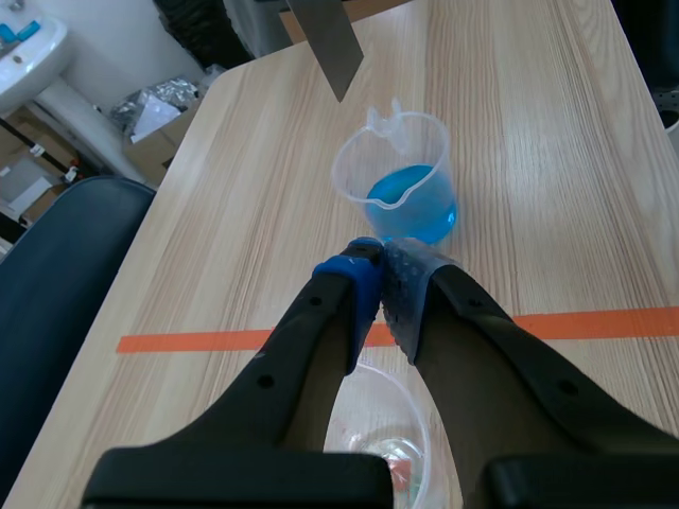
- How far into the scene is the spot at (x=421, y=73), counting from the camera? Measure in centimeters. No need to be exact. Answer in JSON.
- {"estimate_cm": 51}
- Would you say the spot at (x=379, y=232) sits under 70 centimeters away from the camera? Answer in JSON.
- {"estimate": true}
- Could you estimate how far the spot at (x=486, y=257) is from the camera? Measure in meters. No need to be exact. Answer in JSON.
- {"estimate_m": 0.34}
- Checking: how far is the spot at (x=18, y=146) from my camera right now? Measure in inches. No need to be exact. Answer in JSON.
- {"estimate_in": 76}
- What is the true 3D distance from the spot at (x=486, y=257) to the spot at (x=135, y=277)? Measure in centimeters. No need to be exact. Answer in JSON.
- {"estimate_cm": 42}
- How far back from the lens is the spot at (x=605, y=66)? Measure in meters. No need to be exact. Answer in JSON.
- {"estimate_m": 0.40}
